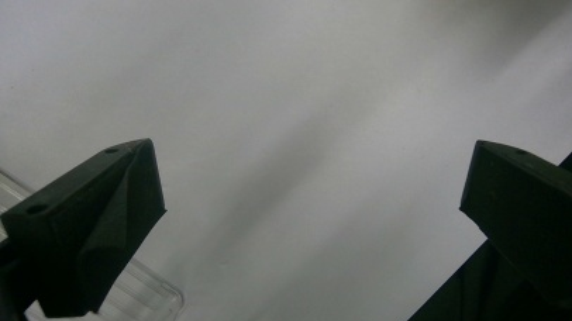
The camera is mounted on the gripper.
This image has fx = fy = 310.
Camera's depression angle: 82°
